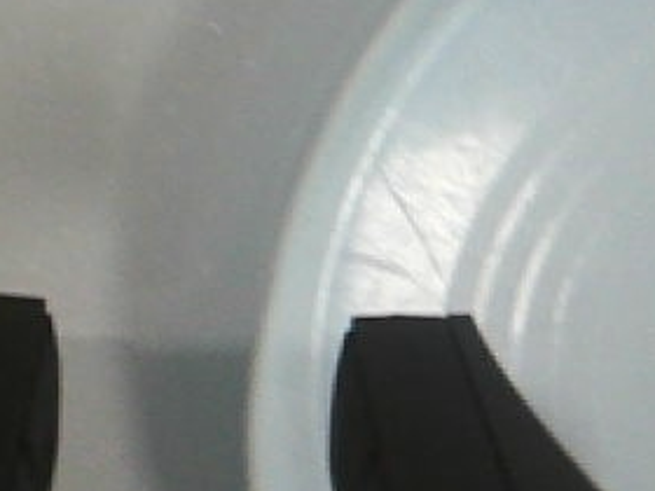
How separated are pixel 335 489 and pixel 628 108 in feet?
0.307

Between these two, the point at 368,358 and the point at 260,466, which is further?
the point at 260,466

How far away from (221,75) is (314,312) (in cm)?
3.9

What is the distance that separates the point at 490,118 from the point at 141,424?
0.070 m

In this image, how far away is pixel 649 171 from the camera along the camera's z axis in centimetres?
18.6

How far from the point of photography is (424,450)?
0.096 m

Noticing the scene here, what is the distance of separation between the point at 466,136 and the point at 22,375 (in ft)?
0.305

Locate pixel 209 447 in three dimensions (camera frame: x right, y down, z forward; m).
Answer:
(-0.018, 0.031, 0.179)

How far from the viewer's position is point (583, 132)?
18.1cm

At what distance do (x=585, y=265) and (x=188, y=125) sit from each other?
0.224 feet

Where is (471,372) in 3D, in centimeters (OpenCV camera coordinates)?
(1.3, 1.1, 10.9)

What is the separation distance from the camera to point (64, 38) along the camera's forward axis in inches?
6.06

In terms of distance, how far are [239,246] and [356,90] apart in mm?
29

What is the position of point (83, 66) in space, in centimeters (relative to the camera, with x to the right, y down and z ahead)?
(-3.4, -2.5, 15.6)

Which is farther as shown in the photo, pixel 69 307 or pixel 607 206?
pixel 607 206

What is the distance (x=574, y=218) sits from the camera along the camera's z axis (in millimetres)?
185

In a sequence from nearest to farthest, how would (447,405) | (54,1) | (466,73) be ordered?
(447,405) < (54,1) < (466,73)

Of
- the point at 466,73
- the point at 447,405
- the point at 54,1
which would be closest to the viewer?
the point at 447,405

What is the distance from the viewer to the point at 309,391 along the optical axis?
7.03 inches

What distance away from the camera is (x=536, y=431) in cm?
10.0

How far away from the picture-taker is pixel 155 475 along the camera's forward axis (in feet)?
0.581

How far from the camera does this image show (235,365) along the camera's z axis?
17.6cm
